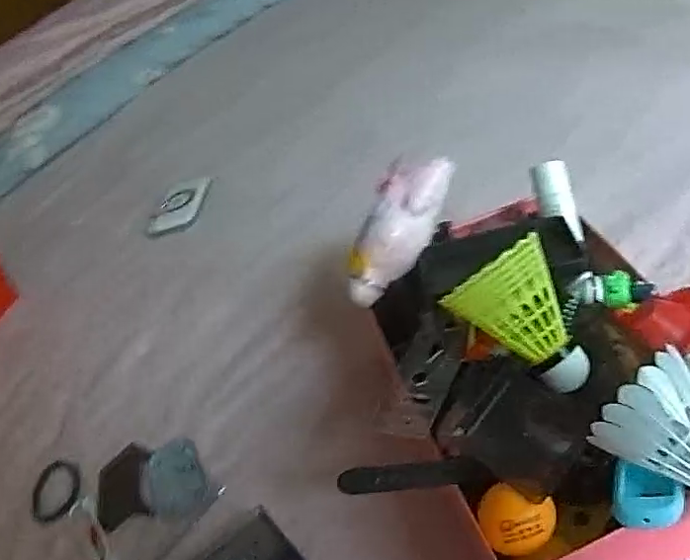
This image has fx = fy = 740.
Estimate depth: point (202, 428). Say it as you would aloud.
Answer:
sixty-one centimetres
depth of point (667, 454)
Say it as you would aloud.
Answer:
thirty-two centimetres
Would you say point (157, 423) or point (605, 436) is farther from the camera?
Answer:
point (157, 423)
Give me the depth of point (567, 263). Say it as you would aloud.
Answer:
forty-four centimetres
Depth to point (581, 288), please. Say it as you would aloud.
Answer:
forty-three centimetres
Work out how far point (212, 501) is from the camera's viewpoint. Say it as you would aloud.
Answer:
fifty-five centimetres
